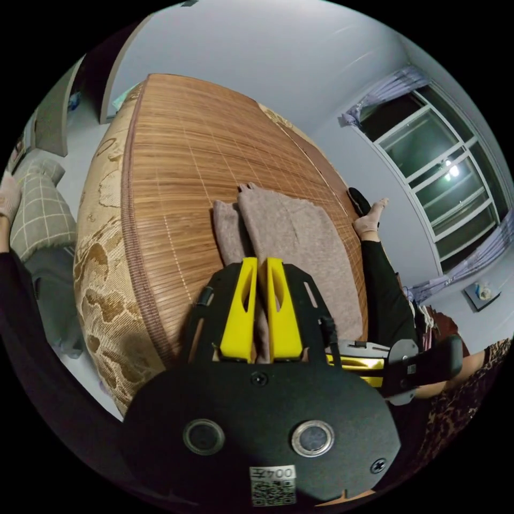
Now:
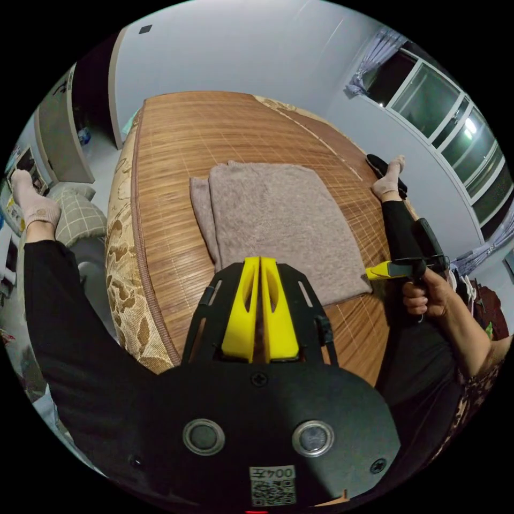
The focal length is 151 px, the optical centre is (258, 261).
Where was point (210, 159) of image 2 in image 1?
[227, 172]
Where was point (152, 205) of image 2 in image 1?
[156, 230]
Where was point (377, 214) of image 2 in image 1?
[358, 253]
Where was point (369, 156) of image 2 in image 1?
[350, 189]
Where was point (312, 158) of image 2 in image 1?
[313, 190]
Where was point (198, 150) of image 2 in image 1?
[212, 155]
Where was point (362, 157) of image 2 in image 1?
[344, 189]
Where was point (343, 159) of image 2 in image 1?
[333, 192]
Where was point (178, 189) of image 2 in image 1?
[192, 210]
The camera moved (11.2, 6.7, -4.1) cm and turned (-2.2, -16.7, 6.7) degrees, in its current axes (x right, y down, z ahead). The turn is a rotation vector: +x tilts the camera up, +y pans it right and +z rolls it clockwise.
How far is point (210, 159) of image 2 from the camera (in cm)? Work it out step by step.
Match in image 1: (227, 172)
Lens distortion: too large to triangulate
Depth by eye ≈ 30.5 cm
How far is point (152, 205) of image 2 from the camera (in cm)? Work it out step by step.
Match in image 1: (156, 230)
Lens distortion: too large to triangulate
Depth by eye ≈ 21.5 cm
